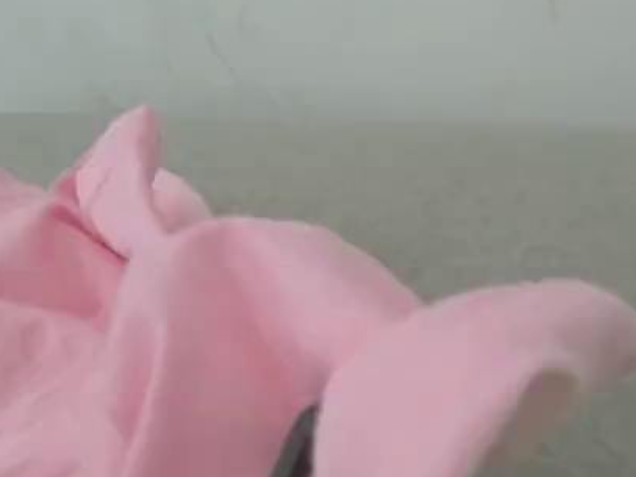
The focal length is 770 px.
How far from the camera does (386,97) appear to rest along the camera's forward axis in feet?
1.802

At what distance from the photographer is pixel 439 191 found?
336mm

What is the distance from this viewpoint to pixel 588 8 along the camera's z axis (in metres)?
0.448

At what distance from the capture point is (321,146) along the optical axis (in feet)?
1.360

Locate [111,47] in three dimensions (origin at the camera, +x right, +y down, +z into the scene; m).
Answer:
(-0.158, -0.144, 0.644)

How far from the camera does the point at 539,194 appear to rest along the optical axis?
310mm

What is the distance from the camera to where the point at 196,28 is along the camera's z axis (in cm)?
59.1

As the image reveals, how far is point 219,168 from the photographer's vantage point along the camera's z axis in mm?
422

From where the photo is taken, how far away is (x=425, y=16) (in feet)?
1.635

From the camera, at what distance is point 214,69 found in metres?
0.609

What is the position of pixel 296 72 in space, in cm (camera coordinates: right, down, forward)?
(-1.4, -11.4, 57.5)

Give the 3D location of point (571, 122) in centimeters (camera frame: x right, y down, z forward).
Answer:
(15.9, -7.2, 49.4)
